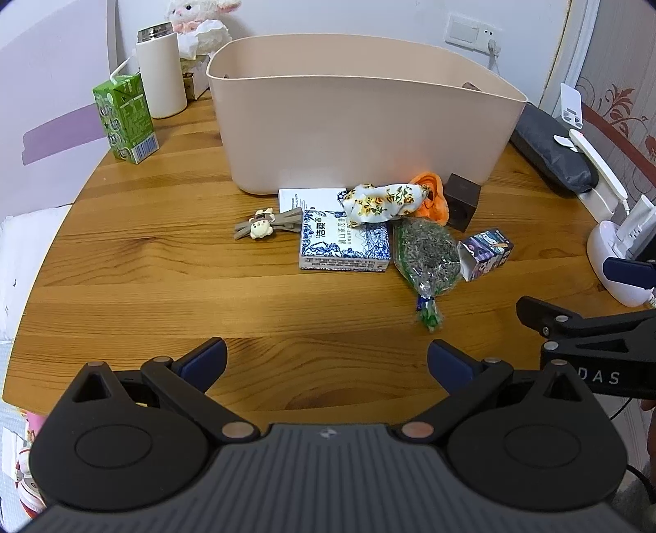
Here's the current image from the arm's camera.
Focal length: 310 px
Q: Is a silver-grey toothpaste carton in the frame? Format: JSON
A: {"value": false}
Q: Point to the dark brown cube. Format: JSON
A: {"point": [461, 201]}
Q: What's the z-distance of the beige plastic bin located at 361,123 from the camera? (in centimeters) Format: JSON
A: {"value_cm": 21.1}
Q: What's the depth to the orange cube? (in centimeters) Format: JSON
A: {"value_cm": null}
